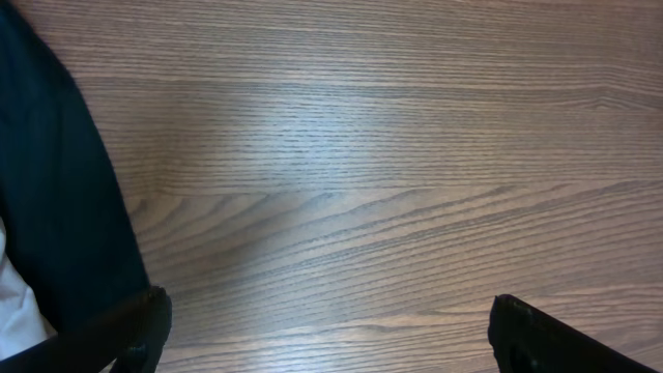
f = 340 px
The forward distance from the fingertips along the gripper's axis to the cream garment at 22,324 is 0.083 metres.
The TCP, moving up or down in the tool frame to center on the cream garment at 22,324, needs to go 0.101 metres down.
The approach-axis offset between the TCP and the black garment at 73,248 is 0.123 metres.
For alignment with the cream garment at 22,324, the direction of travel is left.
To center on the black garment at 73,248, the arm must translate left.
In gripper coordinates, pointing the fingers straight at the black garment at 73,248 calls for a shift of 0.184 metres left and 0.071 metres down.
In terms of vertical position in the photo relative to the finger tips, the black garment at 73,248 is further up.
